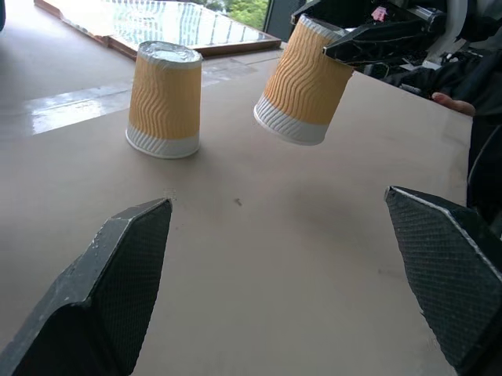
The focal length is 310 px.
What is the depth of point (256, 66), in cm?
56.5
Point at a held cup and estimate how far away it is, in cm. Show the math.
Pixel: (303, 81)
Opposite edges: (282, 138), (331, 25)
Apparent size = √((331 - 282)² + (138 - 25)²) = 123 px
Actual size ≈ 9.2 cm
Depth = focal length × actual size / apparent size = 310 × 9.2 / 123 = 23.2 cm
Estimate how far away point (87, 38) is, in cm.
48.2
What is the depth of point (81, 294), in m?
0.057
